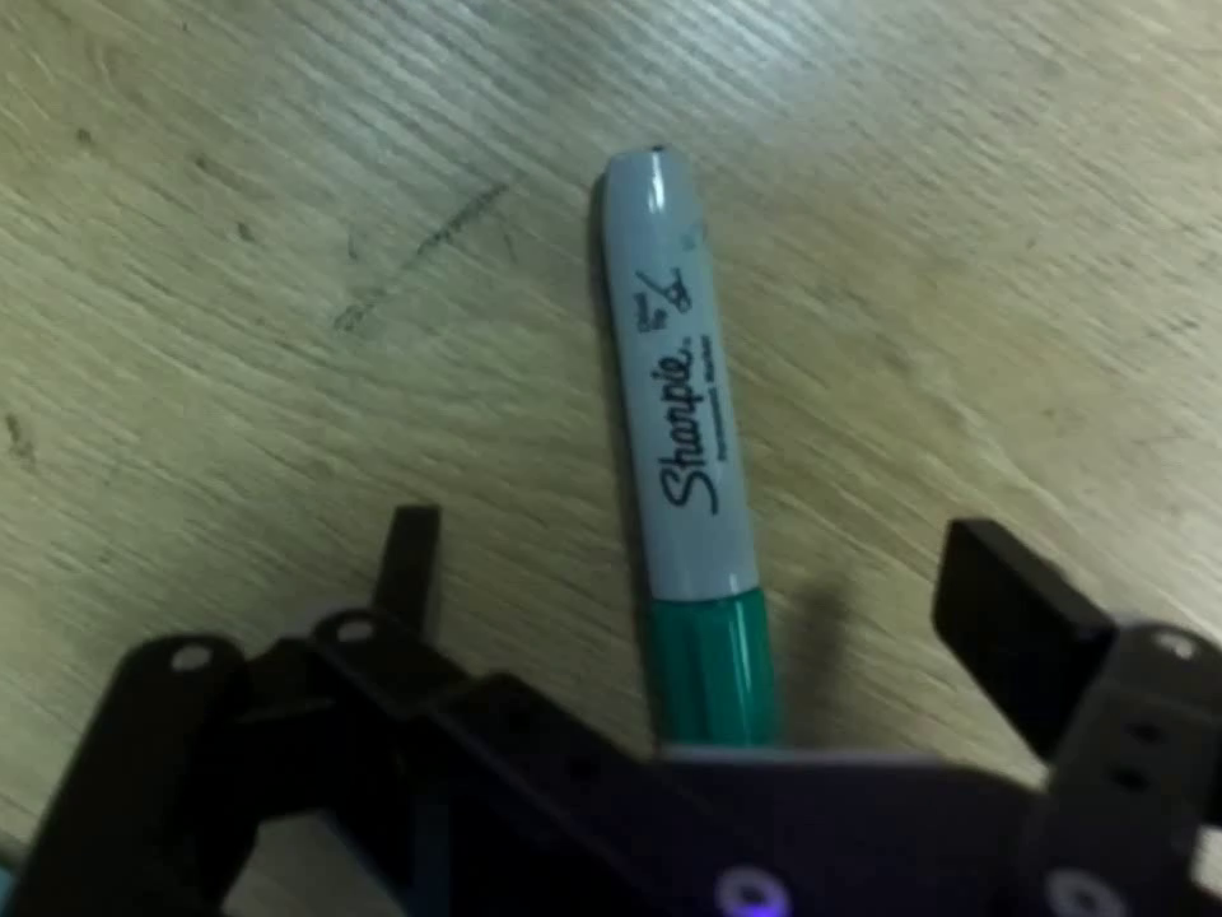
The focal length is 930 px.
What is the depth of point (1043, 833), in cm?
7.5
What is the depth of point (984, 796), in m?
0.09
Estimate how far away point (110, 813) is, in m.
0.09
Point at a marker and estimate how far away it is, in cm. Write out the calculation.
Pixel: (685, 406)
Opposite edges: (626, 457), (735, 444)
Size in the image = √((735 − 626)² + (457 − 444)²) = 110 px
Actual size ≈ 2.0 cm
Depth = focal length × actual size ÷ size in the image = 930 × 2.0 ÷ 110 = 16.9 cm
